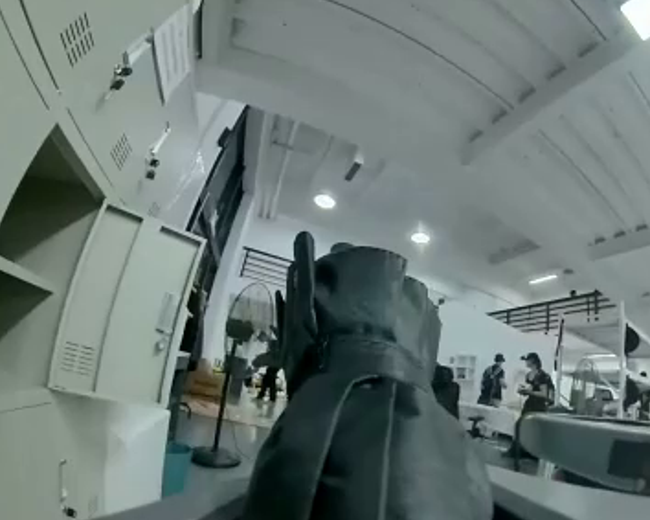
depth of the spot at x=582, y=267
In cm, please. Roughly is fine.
Somewhere near 248 cm.

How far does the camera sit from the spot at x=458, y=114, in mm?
The depth is 1754 mm.

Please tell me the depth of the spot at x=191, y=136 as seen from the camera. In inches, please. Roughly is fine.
Maybe 38 in.

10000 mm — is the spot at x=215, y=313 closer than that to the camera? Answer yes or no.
yes

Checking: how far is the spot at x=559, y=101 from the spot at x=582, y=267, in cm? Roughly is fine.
Estimated: 230 cm.

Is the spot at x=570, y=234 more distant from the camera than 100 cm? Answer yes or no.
yes

